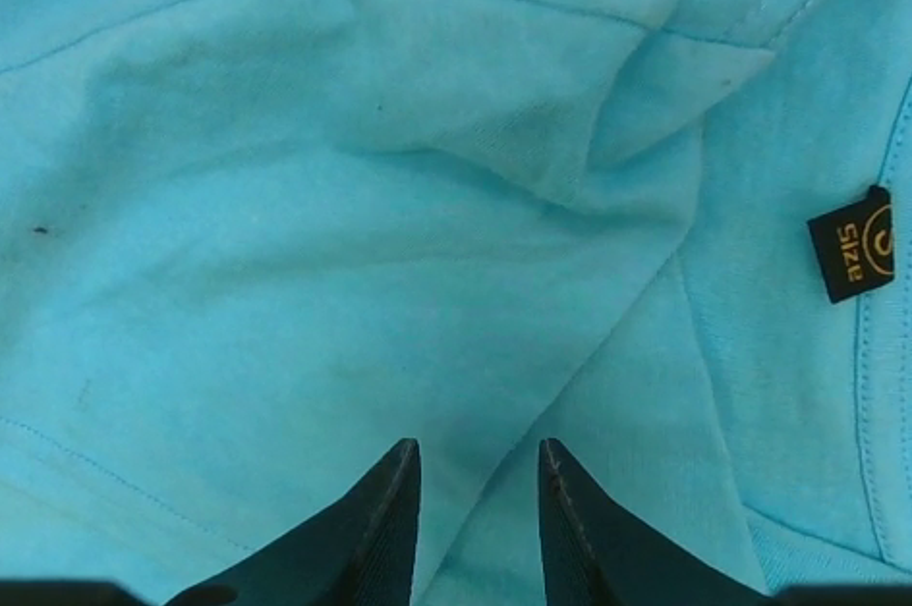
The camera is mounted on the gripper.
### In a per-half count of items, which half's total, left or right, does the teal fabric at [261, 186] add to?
Left

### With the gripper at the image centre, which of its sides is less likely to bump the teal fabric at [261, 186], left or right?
Right

